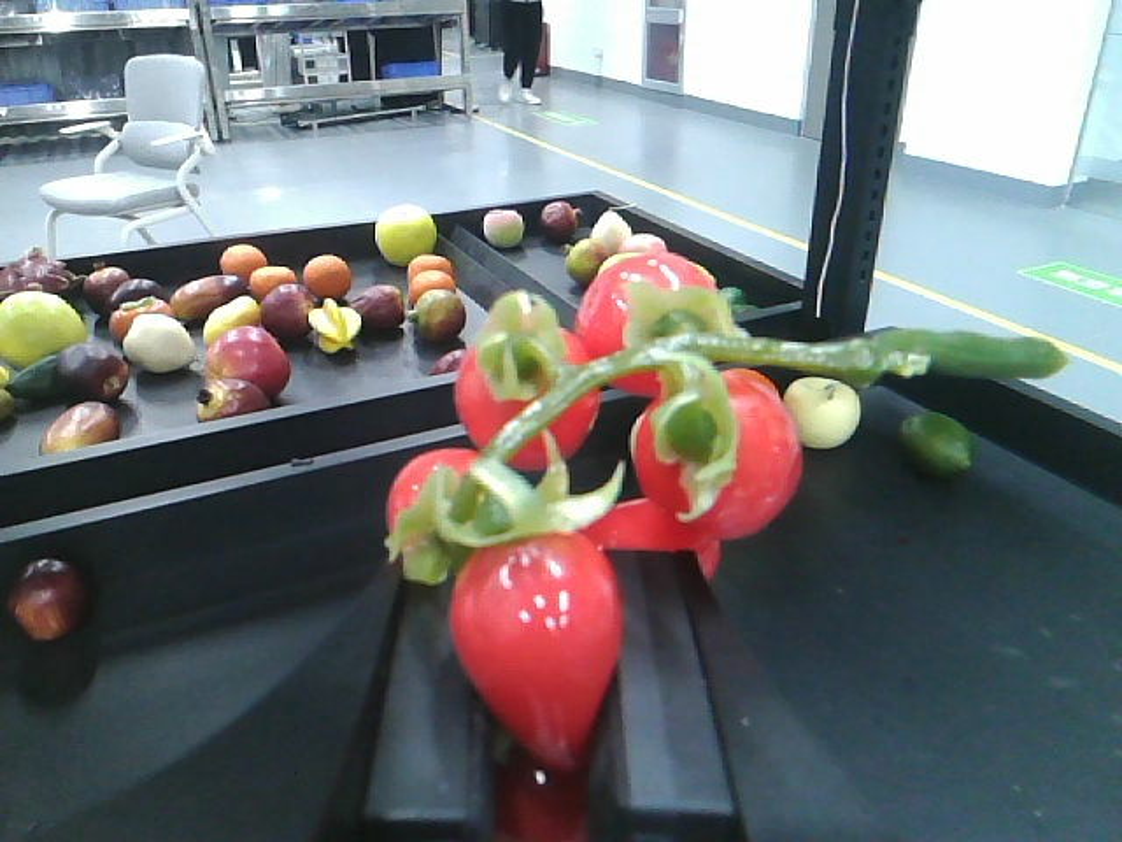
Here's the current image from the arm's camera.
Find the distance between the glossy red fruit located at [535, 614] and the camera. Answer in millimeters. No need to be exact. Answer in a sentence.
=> That's 89 millimeters.
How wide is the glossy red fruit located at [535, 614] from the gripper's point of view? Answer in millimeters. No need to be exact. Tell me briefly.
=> About 17 millimeters across.
